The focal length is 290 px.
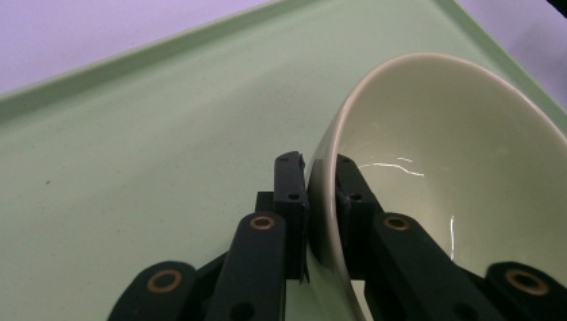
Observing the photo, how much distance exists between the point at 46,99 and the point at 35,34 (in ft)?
0.143

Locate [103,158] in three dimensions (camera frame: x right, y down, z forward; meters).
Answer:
(-0.079, -0.001, 0.128)

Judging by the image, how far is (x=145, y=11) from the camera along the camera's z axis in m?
0.167

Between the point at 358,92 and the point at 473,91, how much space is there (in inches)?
1.85

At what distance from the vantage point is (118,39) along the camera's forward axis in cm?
15.4

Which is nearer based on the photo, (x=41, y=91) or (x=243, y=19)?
(x=41, y=91)

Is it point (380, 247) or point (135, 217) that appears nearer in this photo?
point (380, 247)

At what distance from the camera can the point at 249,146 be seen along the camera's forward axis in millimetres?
152

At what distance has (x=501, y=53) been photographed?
253mm

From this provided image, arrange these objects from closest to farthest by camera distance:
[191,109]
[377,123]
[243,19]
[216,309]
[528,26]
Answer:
[216,309]
[377,123]
[191,109]
[243,19]
[528,26]

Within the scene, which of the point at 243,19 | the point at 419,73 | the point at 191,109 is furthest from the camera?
the point at 243,19

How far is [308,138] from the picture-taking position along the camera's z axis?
0.539 feet

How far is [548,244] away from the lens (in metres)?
0.108

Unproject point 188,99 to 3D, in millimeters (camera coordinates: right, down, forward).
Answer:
(-49, -32, 151)

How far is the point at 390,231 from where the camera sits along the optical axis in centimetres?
6.5

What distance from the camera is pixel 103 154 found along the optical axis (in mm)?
128

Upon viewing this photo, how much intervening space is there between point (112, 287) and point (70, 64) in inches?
4.25

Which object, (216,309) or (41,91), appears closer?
(216,309)

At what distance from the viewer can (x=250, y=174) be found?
0.477 feet

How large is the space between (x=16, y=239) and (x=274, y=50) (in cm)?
15.5

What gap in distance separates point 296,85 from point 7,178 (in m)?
0.142

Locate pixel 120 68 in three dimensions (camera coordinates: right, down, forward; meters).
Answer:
(-0.078, -0.044, 0.140)

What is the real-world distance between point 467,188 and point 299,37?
13.4 centimetres
